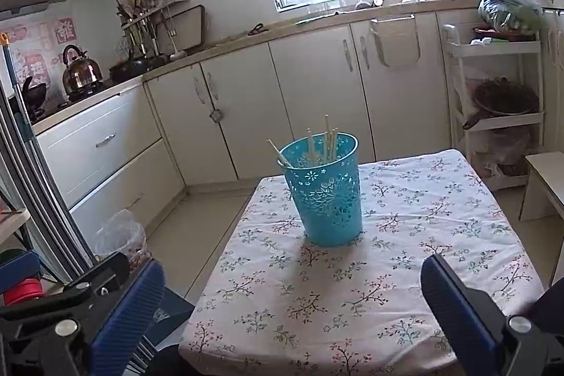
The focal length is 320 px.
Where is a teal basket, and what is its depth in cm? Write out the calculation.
Pixel: (325, 191)
Edge pixels: (291, 192), (359, 188)
Span in pixels = √((359 − 291)² + (192 − 188)²) = 68 px
True span ≈ 10.5 cm
Depth = focal length × true span ÷ span in pixels = 320 × 10.5 ÷ 68 = 49.4 cm
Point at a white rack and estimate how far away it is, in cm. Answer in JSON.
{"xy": [457, 35], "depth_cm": 89.8}
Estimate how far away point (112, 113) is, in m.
1.32
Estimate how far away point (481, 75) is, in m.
1.08
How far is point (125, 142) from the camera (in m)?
1.41
